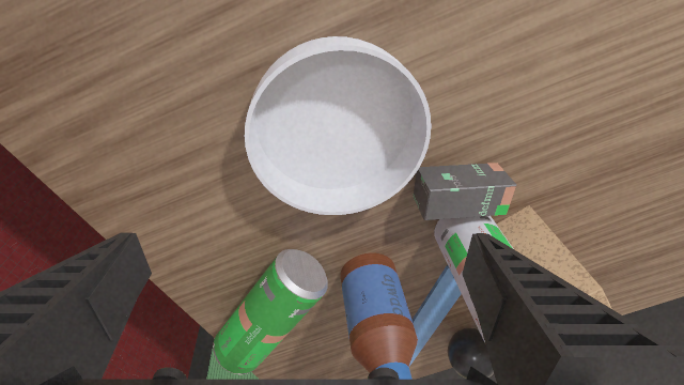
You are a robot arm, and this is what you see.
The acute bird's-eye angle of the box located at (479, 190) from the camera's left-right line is 0 deg.
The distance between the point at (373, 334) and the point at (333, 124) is 16.5 cm.
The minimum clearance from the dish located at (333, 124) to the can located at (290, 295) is 6.1 cm.
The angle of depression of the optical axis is 54 deg.
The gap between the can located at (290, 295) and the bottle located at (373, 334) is 2.0 cm.
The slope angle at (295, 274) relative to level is 90 deg.
